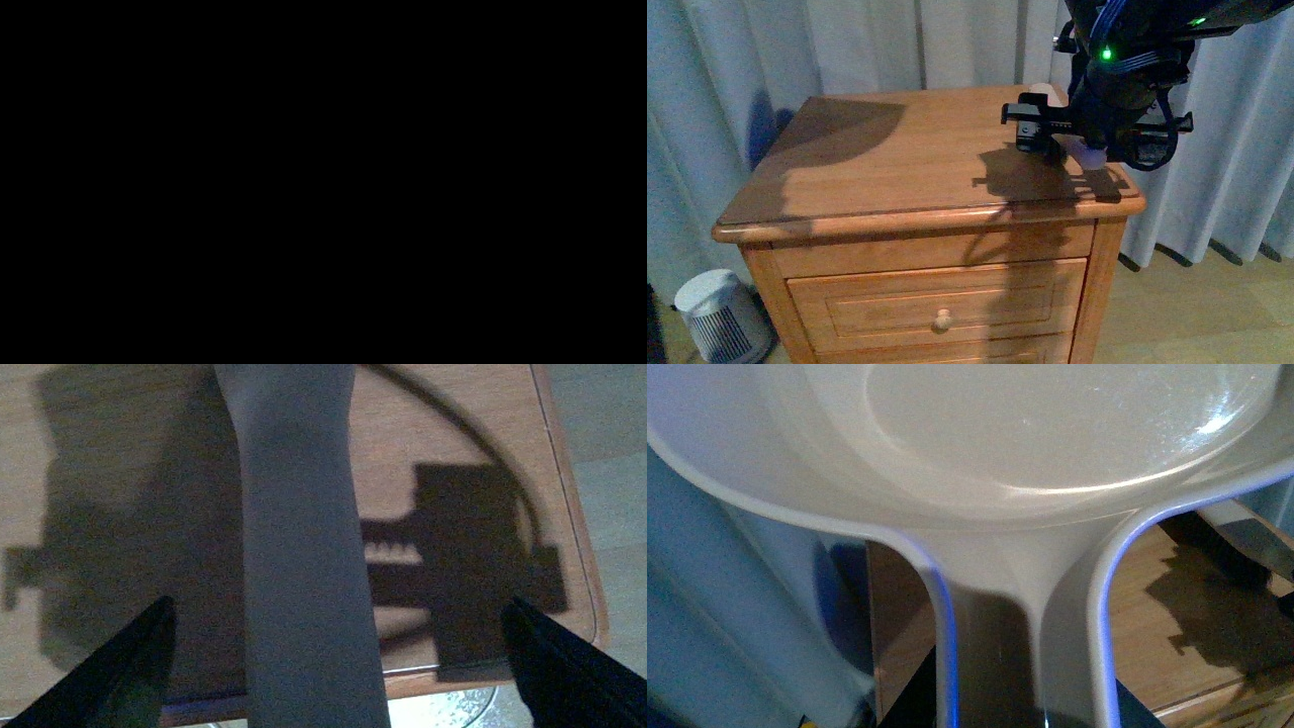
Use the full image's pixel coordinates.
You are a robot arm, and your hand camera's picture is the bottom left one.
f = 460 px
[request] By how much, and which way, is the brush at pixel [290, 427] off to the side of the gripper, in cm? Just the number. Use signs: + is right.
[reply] -1.0
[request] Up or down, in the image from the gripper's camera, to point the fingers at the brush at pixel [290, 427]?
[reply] up
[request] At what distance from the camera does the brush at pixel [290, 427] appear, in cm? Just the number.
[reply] 9.5
